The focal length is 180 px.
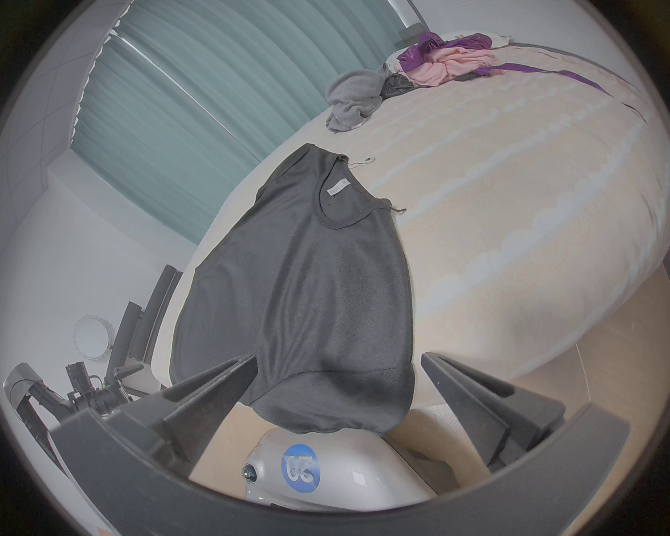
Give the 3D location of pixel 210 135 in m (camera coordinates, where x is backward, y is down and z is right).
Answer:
(-1.214, -1.219, -1.137)

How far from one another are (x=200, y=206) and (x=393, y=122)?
7.723ft

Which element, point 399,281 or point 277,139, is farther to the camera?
point 277,139

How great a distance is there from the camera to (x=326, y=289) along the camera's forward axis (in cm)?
15.1

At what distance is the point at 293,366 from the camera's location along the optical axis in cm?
13.4

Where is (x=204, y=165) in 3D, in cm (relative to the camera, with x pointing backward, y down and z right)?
(-142.9, -103.6, -132.4)

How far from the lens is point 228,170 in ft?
4.934

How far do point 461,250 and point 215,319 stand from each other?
1.131 feet

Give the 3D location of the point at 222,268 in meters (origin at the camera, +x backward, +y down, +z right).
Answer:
(-0.360, 0.002, -0.248)

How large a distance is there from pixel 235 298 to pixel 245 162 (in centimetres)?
174.9

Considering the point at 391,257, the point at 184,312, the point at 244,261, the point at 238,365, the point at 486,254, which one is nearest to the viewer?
the point at 238,365

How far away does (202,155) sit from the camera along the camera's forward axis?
1347 millimetres

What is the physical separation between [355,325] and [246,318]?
15.4 cm

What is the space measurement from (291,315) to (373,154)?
0.246 m

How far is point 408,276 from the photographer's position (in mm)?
120

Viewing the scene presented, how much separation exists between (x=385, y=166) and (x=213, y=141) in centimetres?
190.6

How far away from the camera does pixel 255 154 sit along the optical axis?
4.647 feet

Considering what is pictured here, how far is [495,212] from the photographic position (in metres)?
0.100

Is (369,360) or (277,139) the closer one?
(369,360)

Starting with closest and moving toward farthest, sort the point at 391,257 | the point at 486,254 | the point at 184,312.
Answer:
the point at 486,254, the point at 391,257, the point at 184,312

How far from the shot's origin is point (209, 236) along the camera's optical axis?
0.804 meters

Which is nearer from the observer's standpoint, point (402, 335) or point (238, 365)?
point (238, 365)

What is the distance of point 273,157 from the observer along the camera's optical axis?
35.05 inches
